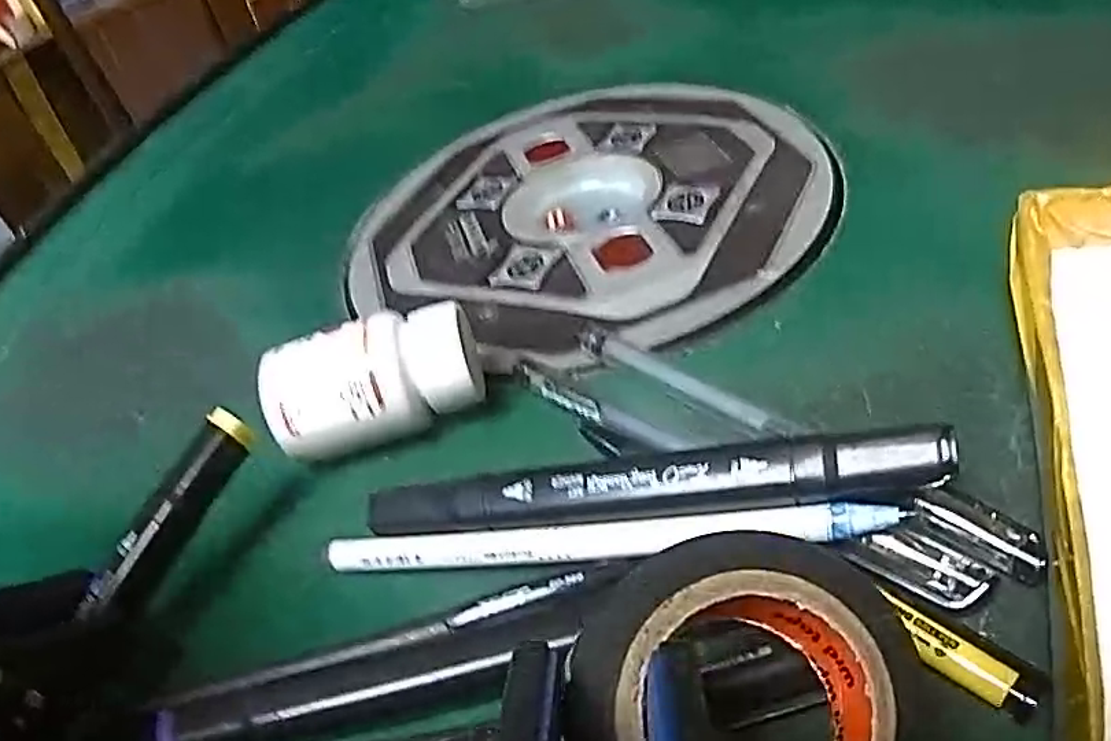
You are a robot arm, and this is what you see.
A puck slides from the black marker near (x=763, y=469) horizontally toward the right border of the image. Will it go over the image's central vertical line? -> No
Were this image turned on its side counterclockwise, would the black marker near (x=763, y=469) be shown below or above the white bottle near (x=344, y=390)? -> Above
